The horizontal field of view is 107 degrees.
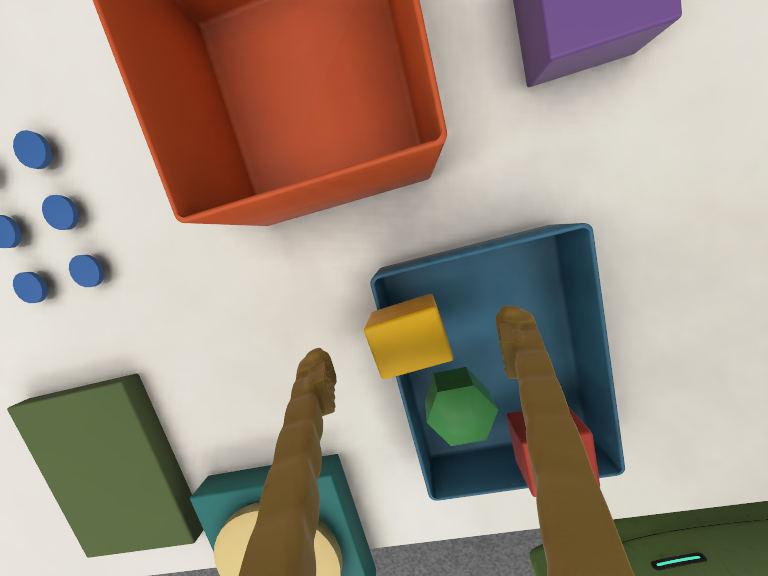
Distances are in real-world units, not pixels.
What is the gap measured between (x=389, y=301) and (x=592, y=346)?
0.147 meters

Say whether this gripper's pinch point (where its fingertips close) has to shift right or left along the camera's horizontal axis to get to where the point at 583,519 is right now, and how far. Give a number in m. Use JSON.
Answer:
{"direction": "right", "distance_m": 0.019}

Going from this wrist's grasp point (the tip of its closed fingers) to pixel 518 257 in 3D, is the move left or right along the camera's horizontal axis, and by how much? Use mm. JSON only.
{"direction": "right", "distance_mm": 86}

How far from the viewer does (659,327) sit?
0.222 metres

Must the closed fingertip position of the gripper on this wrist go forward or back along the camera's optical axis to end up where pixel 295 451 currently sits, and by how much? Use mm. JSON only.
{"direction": "back", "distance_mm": 77}

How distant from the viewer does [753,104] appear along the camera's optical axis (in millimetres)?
189

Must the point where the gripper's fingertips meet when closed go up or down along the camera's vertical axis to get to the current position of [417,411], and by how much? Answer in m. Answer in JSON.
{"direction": "down", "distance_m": 0.073}

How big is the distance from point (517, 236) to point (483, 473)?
18.6 cm

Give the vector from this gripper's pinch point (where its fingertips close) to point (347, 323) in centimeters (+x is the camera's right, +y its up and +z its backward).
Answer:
(-4.8, 0.5, -7.4)

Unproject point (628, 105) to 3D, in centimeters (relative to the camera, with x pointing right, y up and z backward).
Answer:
(16.7, 12.5, -19.5)

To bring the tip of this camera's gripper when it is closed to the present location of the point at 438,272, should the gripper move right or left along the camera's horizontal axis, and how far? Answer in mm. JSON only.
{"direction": "right", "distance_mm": 26}

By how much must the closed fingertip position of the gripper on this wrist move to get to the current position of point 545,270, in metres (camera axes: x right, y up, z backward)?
(0.107, 0.048, -0.049)

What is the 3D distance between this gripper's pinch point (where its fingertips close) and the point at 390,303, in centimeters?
6.8

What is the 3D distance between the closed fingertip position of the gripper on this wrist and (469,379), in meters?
0.044

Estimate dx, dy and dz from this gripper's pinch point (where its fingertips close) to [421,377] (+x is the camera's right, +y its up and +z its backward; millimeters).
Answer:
(15, -42, -75)

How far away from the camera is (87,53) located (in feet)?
0.717

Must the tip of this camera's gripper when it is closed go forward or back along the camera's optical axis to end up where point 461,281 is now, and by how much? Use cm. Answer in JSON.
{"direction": "forward", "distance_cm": 5.6}

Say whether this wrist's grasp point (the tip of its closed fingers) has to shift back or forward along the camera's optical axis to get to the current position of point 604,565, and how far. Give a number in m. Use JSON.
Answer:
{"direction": "back", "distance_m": 0.124}

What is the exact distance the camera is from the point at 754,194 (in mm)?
199

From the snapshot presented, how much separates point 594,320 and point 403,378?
135mm
